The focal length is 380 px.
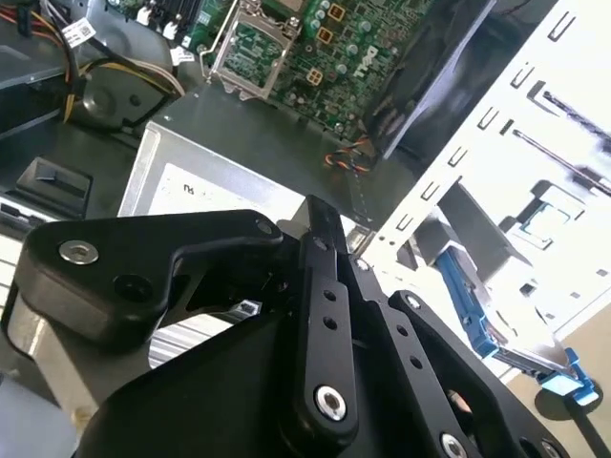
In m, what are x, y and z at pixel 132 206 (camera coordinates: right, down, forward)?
(-0.103, -0.013, 0.225)

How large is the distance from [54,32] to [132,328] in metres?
0.31

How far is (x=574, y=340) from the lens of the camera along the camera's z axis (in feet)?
5.53

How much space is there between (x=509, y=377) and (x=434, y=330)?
1.761ft

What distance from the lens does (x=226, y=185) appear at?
0.711ft

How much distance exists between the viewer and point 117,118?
0.35 meters

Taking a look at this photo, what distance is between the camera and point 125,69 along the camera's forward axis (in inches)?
12.56

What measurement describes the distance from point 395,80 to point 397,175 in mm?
69

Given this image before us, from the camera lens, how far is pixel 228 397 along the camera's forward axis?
2.47 inches

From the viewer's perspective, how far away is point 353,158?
29.8 cm

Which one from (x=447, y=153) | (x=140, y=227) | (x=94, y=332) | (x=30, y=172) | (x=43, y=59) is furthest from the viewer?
(x=43, y=59)

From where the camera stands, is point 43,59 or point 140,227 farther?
point 43,59

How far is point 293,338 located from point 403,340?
27 mm

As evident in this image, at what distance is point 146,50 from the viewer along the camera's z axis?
319 mm

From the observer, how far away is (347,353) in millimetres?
75

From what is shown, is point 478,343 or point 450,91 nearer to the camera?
point 450,91

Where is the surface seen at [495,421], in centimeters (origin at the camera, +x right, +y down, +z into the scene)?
(4.1, 4.2, 8.1)

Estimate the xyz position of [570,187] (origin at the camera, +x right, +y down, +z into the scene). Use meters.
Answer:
(0.266, -0.041, 0.375)

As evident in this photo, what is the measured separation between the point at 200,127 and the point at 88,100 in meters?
0.19

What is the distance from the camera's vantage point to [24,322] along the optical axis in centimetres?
7.0

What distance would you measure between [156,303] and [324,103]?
0.965 ft

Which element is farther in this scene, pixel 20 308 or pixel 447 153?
pixel 447 153

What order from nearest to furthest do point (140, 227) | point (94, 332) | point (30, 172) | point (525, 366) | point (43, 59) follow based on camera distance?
point (94, 332), point (140, 227), point (30, 172), point (43, 59), point (525, 366)
